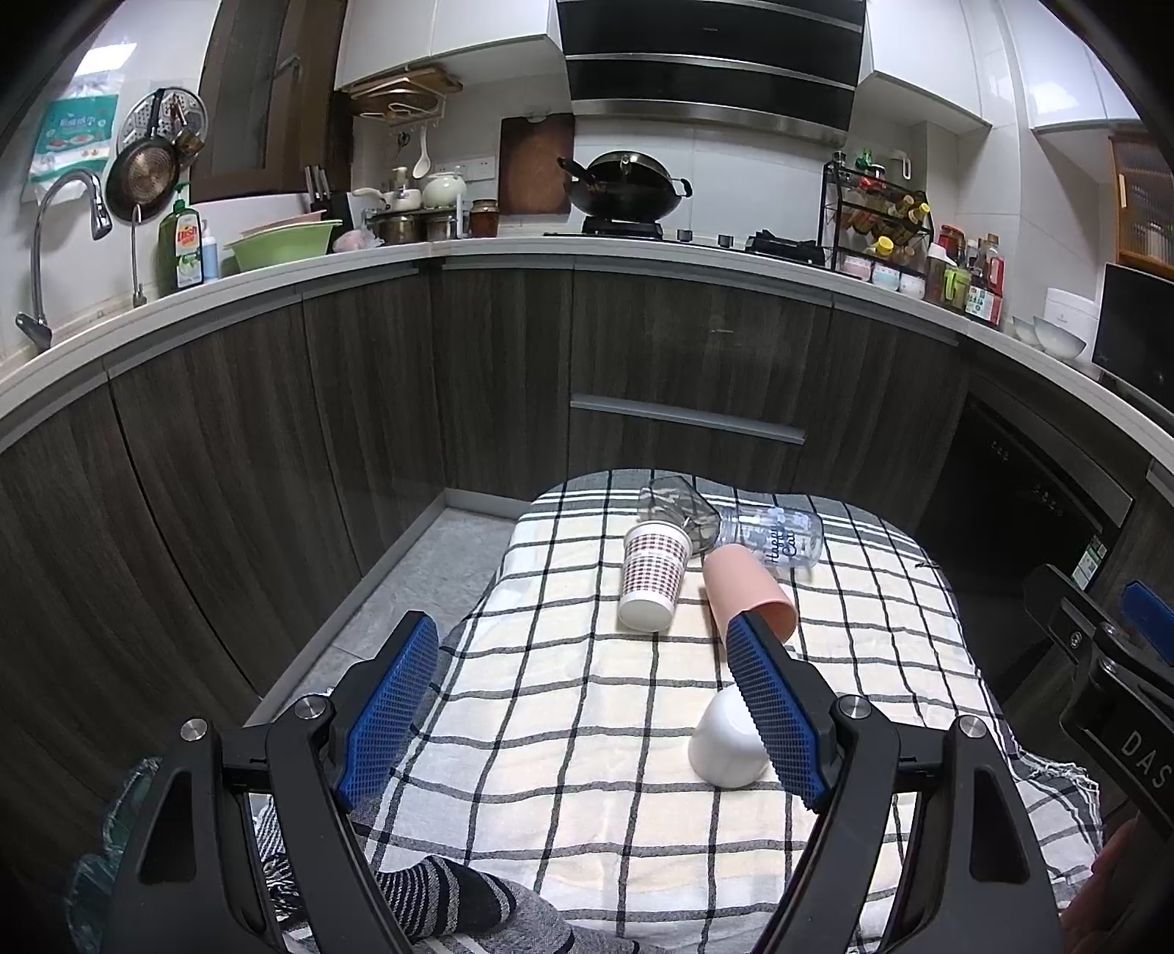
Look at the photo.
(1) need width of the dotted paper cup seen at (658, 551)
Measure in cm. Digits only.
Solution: 5.7
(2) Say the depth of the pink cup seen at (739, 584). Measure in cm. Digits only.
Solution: 38.5
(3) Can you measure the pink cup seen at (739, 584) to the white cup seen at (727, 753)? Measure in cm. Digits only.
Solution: 16.4
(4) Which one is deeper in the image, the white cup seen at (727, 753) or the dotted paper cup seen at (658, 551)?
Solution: dotted paper cup
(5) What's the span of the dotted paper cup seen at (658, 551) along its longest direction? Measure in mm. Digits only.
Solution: 108
